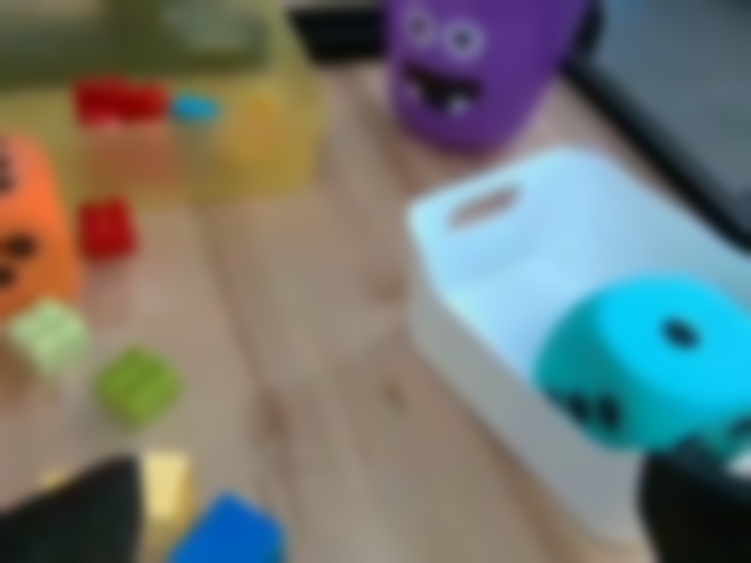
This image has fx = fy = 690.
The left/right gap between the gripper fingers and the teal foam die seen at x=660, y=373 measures 12.1 centimeters right.
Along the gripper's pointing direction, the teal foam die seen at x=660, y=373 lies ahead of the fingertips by 17.3 centimeters.
